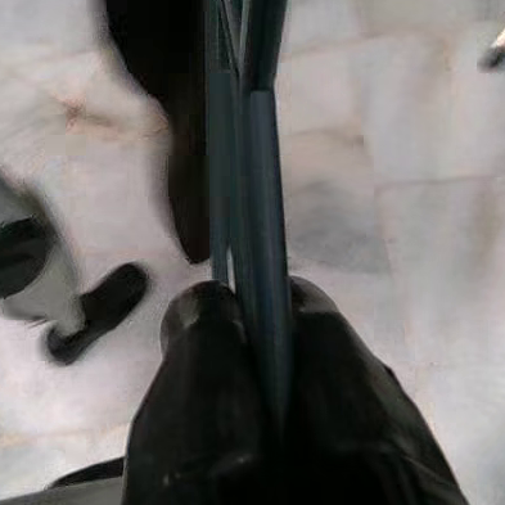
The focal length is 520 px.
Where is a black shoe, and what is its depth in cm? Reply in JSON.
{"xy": [125, 280], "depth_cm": 73.4}
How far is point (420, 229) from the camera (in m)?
0.74
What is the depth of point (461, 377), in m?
0.68
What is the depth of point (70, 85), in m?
0.88
